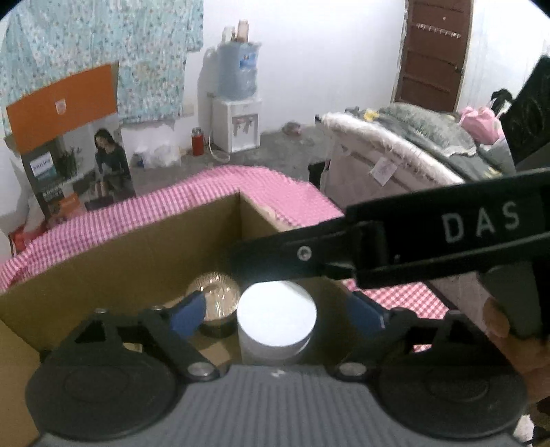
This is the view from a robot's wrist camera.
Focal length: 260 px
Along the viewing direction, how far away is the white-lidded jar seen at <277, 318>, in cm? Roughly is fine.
roughly 16 cm
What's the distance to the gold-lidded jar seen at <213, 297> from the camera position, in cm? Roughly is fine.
roughly 25 cm
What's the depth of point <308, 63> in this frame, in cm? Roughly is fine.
roughly 172 cm
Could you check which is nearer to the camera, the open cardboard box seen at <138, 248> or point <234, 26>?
the open cardboard box seen at <138, 248>
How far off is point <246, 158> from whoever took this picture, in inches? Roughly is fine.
roughly 63 in
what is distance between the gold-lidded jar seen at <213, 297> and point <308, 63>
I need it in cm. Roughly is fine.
roughly 209 cm
